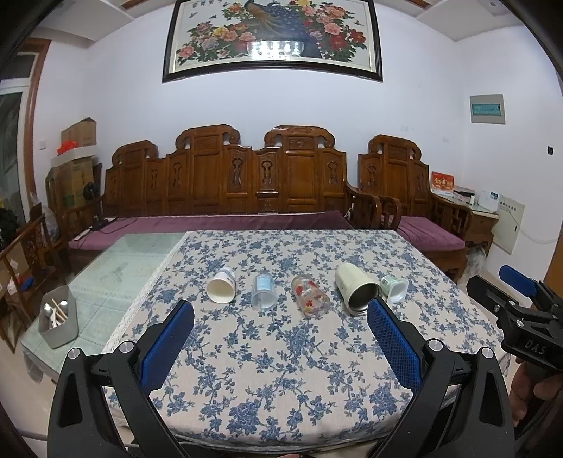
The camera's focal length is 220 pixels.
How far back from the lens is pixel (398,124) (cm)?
It's 143.8 centimeters away.
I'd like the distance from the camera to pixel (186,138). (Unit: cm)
Its depth is about 144.6 centimeters.
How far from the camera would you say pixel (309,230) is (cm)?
Maybe 95.3 centimeters.
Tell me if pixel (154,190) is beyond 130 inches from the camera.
no
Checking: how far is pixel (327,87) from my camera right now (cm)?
Roughly 135.5 centimeters from the viewpoint.
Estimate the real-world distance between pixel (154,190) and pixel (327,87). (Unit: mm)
Best guess: 1607 millimeters.
